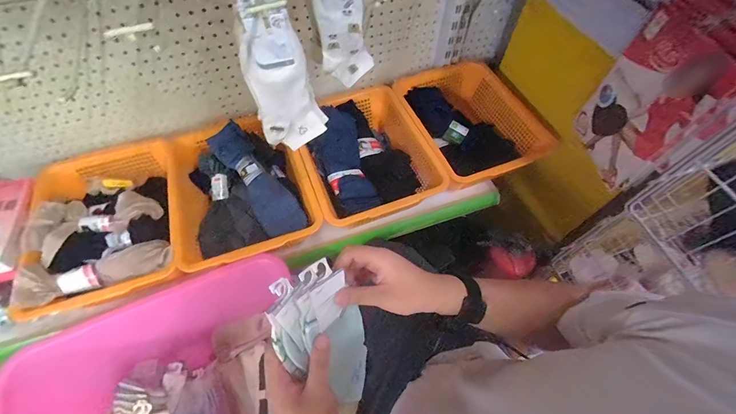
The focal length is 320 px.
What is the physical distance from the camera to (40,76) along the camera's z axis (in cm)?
62.2

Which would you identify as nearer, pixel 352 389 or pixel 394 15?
pixel 352 389

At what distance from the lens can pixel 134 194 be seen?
693 mm

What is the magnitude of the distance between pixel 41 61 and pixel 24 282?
407mm

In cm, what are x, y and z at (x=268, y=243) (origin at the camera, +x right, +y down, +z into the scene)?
(-20.3, 7.4, 65.9)

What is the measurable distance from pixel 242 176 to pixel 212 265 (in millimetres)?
202

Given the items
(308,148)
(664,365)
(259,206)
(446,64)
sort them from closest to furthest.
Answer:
1. (664,365)
2. (259,206)
3. (308,148)
4. (446,64)

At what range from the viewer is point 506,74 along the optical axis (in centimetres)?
99.3

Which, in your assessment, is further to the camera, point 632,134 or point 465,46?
point 465,46

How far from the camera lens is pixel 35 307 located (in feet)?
1.86

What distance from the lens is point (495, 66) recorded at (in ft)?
3.27

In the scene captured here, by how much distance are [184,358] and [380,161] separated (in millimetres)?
734

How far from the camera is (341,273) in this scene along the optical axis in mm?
380

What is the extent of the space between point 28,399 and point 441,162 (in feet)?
3.06

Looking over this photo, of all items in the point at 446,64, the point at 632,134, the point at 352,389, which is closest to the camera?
the point at 352,389

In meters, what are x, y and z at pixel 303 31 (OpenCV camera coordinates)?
(-0.141, -0.386, 0.705)

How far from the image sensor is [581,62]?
73.0 centimetres

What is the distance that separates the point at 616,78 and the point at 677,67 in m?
0.09

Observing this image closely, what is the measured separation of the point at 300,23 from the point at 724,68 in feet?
2.32

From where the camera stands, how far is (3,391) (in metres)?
0.57

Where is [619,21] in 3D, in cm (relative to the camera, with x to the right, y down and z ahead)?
(54.3, -40.0, 69.2)

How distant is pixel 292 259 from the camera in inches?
30.04
